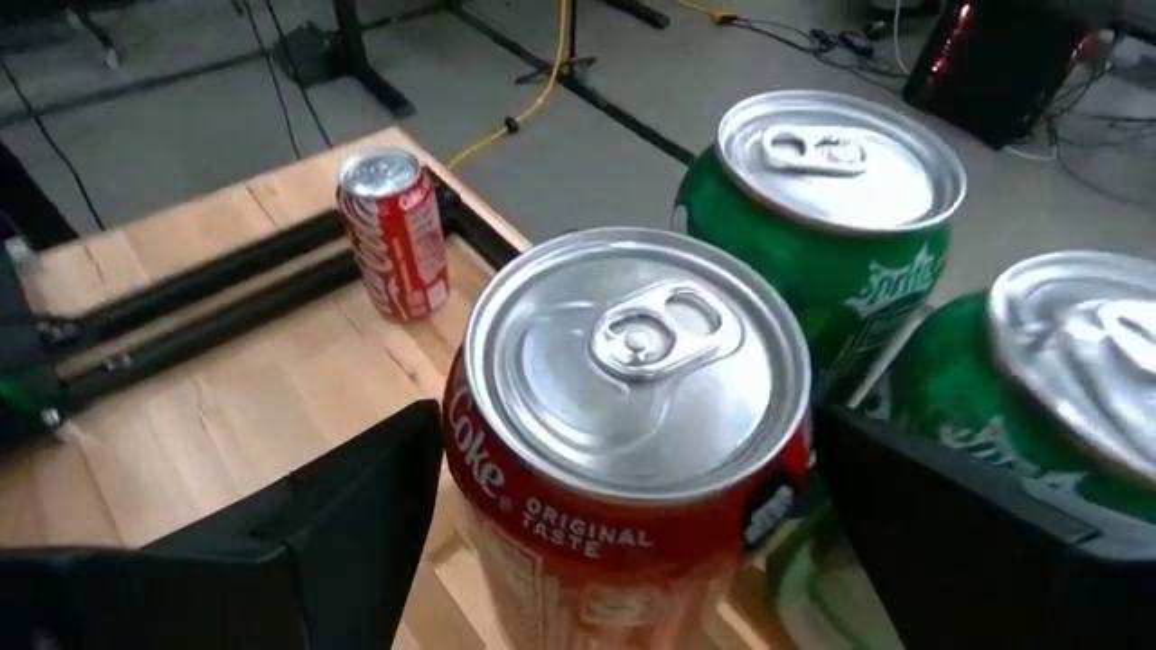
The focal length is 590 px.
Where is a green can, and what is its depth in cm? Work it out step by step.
Position in the image: (824, 188)
Opposite edges: (715, 141), (921, 302)
Span in the image = √((921 − 715)² + (302 − 141)²) = 261 px
Real span ≈ 5.5 cm
Distance = focal length × real span / span in the image = 590 × 5.5 / 261 = 12.4 cm
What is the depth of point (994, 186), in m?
2.133
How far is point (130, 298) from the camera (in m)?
0.443
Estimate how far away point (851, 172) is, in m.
0.123
